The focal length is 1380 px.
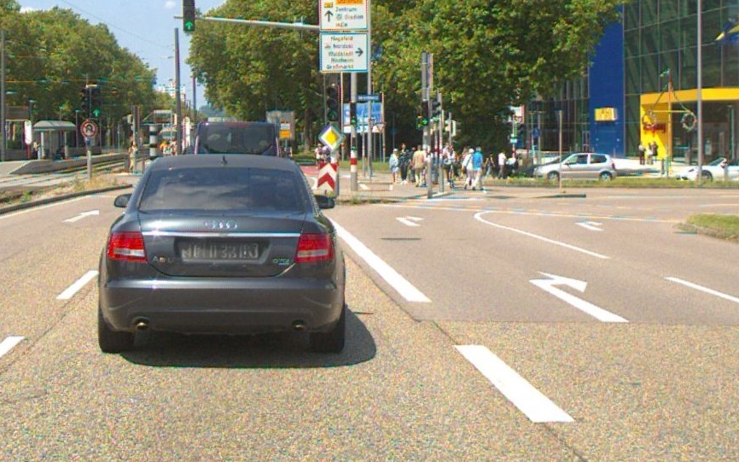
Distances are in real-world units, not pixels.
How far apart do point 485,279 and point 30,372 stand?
25.8ft

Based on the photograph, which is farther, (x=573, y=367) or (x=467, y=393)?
(x=573, y=367)

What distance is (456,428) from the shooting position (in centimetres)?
759

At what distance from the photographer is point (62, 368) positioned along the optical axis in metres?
9.33

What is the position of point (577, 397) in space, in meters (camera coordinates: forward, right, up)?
(8.64, 1.27, -0.96)

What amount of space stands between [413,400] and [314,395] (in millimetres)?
605

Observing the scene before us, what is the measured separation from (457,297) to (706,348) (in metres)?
3.81

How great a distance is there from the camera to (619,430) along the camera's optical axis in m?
7.72

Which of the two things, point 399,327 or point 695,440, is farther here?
point 399,327

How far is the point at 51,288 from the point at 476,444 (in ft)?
27.0

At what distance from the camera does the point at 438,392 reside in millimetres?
8818

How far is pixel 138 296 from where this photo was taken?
9211 millimetres

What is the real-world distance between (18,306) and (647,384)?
6261mm

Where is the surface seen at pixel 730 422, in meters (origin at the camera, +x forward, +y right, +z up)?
(7.96, 2.00, -1.01)

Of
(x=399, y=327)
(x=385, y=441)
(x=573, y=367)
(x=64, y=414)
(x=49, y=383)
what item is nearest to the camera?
(x=385, y=441)

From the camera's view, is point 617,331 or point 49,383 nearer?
point 49,383

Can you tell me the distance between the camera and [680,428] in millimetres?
7819

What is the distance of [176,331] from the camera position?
9.27m

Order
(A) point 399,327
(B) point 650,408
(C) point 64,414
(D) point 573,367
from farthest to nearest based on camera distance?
(A) point 399,327 → (D) point 573,367 → (B) point 650,408 → (C) point 64,414

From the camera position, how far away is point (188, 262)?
9264 mm

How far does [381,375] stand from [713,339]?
3365 millimetres

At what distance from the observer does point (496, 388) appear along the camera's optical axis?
8790mm

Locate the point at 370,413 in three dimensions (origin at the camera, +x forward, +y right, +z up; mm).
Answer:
(7961, 4, -990)
